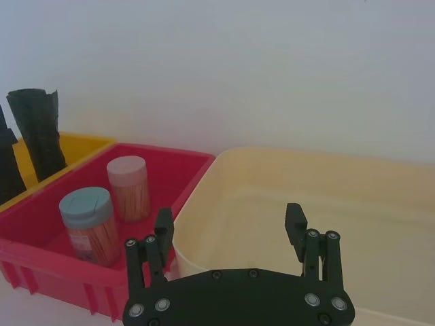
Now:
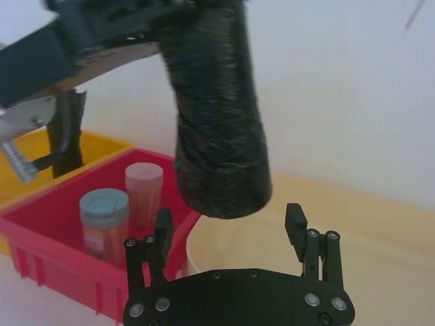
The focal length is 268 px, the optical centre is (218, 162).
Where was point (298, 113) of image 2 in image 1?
[276, 83]
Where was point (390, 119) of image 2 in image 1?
[371, 77]
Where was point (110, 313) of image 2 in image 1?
[104, 311]
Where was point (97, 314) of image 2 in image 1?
[92, 313]
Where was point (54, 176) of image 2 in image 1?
[38, 181]
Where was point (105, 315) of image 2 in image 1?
[100, 314]
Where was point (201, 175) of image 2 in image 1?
moved
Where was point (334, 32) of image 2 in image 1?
out of view
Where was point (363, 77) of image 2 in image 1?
[338, 35]
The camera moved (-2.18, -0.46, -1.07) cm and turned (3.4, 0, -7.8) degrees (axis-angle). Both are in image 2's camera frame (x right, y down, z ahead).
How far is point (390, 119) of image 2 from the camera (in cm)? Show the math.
In image 1: (371, 77)
Lens distortion: small
Corrected for the turn = (371, 77) rotated by (-3.4, 0, 7.8) degrees = (378, 115)
Disparity in x = 378 - 390 = -12 px
Pixels from centre = 378 - 218 = 160 px
Depth = (focal length * move right - pixels from centre * move ahead) / disparity = (268 * (-2.18) - 160 * (-1.07)) / (-12) = (-584.24 - (-171.2)) / (-12) = -413.04 / (-12) = 34.4 cm
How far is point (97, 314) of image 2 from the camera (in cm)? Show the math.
In image 1: (92, 313)
Lens distortion: small
Corrected for the turn = (92, 313) rotated by (-3.4, 0, 7.8) degrees = (67, 315)
Disparity in x = 67 - 97 = -30 px
Pixels from centre = 67 - 218 = -151 px
Depth = (focal length * move right - pixels from centre * move ahead) / disparity = (268 * (-2.18) - (-151) * (-1.07)) / (-30) = (-584.24 - 161.57) / (-30) = -745.81 / (-30) = 24.9 cm
